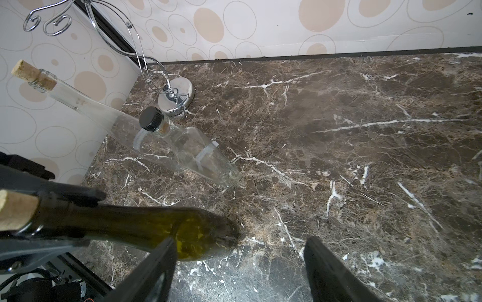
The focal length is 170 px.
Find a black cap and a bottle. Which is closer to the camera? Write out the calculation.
Black cap: at (151, 117), depth ≈ 20.2 cm
Bottle: at (198, 155), depth ≈ 27.0 cm
Comparison: 20.2 < 27.0
Closer to the camera: black cap
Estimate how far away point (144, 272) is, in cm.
6.8
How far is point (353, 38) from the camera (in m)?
0.451
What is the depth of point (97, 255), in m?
0.485
